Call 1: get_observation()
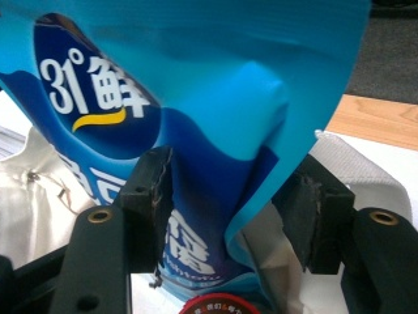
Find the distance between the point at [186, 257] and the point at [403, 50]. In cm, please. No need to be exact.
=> 156
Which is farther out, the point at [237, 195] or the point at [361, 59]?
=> point at [361, 59]
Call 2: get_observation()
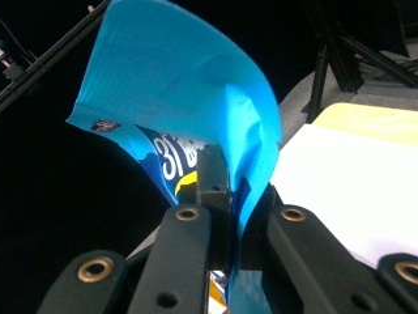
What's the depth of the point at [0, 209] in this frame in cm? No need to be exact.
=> 93
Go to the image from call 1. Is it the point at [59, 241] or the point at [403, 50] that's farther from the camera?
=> point at [403, 50]
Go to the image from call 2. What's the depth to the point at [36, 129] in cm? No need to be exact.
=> 90
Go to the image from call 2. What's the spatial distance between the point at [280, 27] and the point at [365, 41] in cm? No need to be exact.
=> 39
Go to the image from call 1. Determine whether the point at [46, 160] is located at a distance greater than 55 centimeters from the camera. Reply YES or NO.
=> NO.
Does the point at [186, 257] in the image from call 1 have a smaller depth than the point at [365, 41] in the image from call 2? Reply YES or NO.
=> YES.
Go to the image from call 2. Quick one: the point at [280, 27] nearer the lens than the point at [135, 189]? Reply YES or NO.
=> NO.
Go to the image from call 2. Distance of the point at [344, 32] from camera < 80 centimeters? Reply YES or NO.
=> NO.
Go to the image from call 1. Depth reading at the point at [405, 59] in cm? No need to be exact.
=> 128
